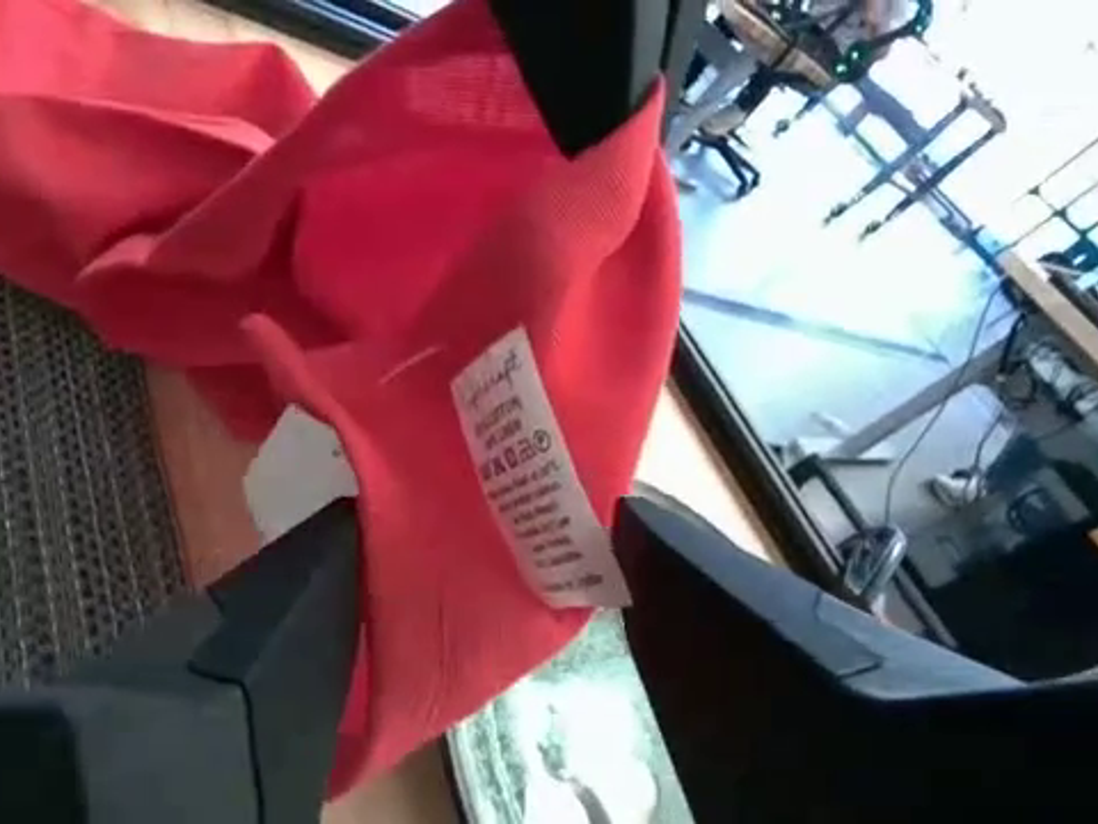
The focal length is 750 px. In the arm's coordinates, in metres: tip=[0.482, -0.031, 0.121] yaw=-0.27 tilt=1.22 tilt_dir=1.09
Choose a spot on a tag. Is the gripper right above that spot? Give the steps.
Tag: pixel (536, 468)
Spot straight below the gripper: (512, 539)
Offset right in the image ~ -0.006 m (as if seen from straight overhead; perspective puts the point's pixel right of the landing spot)
Offset up in the image ~ 0.002 m
Image right, in the arm's axes = (cos(yaw), sin(yaw)) = (cos(-0.27), sin(-0.27)) = (0.964, -0.267)
Image up, in the arm's axes = (-sin(yaw), cos(yaw)) = (0.267, 0.964)
Move = offset right * image right + offset up * image up = -0.006 * (0.964, -0.267) + 0.002 * (0.267, 0.964) = (-0.005, 0.004) m
Target = tip + move = (0.482, -0.031) + (-0.005, 0.004) = (0.477, -0.027) m
Length of the move = sqrt((-0.005)**2 + 0.004**2) = 0.006 m
Lined up (within 0.02 m)? 0.006 < 0.02, so yes
